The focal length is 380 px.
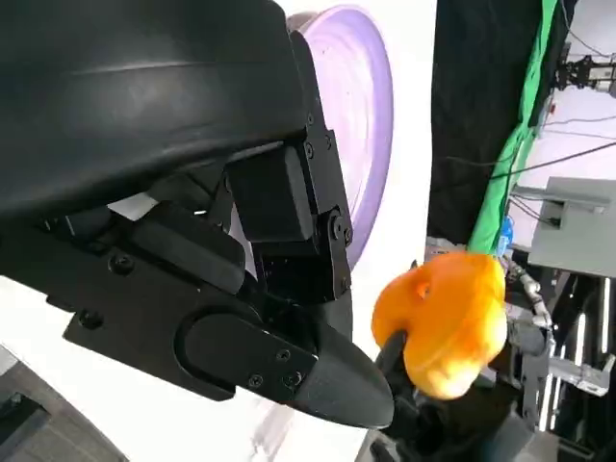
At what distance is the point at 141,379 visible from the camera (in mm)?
194

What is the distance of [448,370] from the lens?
0.579 feet

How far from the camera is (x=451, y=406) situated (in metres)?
0.272
